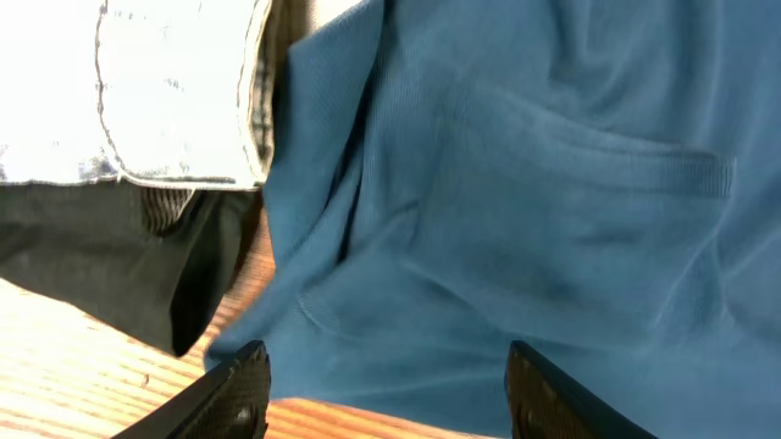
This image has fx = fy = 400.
Which way should the gripper drift, right or left, to steer clear of the blue shirt located at 525,196? -> left
Which way does the blue shirt located at 525,196 travel if it's shoved outward, away from the photo's middle, left or right? -> right
